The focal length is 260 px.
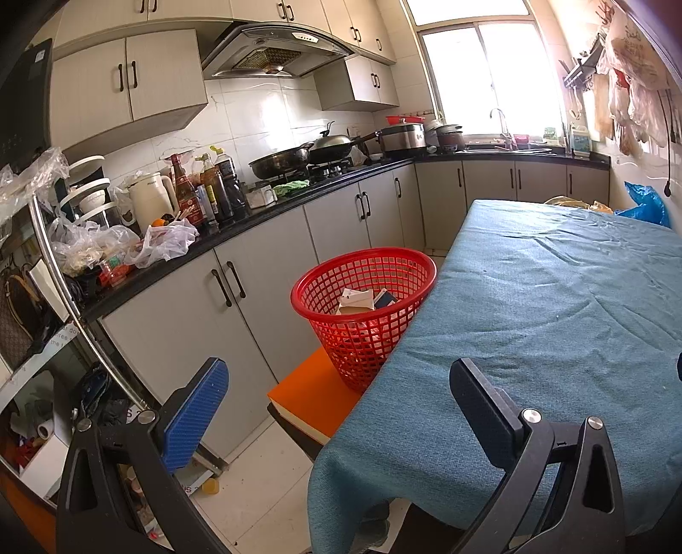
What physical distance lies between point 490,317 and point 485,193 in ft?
5.28

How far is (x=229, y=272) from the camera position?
2.442ft

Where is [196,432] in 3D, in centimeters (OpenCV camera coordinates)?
(-5.2, 5.4, 7.3)

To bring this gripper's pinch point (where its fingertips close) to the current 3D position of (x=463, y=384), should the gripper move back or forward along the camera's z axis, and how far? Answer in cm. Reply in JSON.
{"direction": "back", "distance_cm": 4.1}

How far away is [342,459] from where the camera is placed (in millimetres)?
155

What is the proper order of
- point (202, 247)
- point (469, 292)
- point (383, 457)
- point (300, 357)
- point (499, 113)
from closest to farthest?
point (383, 457) < point (469, 292) < point (202, 247) < point (300, 357) < point (499, 113)

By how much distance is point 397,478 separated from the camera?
0.13 meters

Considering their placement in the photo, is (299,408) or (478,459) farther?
(299,408)

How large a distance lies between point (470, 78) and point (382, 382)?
8.090 ft

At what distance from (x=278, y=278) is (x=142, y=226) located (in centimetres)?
55.1

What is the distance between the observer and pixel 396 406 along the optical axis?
0.589 feet

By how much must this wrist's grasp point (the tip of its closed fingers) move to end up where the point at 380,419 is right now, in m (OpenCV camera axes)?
(0.031, 0.065, 0.042)

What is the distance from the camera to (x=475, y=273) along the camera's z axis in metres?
0.31

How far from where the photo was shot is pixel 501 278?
0.29 meters

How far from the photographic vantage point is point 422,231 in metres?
1.90

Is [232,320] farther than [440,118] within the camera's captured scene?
No

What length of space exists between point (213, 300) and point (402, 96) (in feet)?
7.48

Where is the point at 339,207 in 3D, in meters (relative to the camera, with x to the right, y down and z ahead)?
(0.003, -0.332, 1.112)

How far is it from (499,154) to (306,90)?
1381 millimetres

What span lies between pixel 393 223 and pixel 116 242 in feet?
4.55

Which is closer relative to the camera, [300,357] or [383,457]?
[383,457]

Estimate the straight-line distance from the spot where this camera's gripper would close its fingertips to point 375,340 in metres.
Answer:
0.19

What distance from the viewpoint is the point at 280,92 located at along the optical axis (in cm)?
132.8

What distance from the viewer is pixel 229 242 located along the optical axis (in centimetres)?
72.9

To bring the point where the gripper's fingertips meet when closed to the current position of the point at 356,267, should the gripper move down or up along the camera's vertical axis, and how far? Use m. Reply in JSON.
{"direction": "up", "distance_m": 0.063}

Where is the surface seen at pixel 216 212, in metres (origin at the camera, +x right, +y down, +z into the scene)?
(-0.409, -0.236, 0.781)

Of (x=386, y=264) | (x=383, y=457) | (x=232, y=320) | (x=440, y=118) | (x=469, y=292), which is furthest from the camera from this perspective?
(x=440, y=118)
